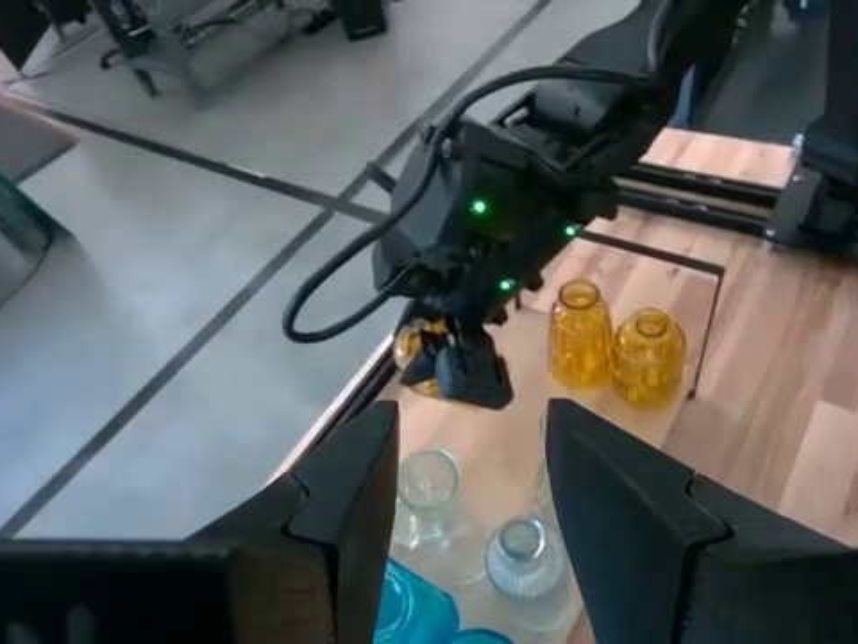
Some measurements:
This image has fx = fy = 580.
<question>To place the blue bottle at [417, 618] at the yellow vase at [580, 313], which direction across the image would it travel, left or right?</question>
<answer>Right.</answer>
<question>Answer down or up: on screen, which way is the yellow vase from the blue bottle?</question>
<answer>Up.</answer>
